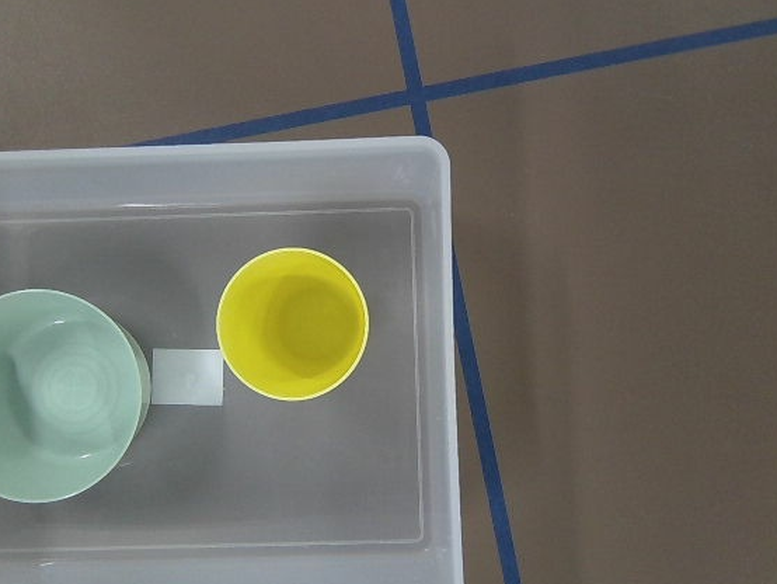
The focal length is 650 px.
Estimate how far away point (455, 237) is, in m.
0.408
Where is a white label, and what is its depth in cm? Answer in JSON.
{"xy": [188, 378], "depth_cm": 40.8}
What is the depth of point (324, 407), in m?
0.406
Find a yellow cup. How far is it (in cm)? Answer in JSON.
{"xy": [293, 324], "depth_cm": 40.4}
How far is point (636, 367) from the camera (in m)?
0.402
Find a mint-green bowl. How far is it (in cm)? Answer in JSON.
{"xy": [39, 395], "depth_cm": 40.5}
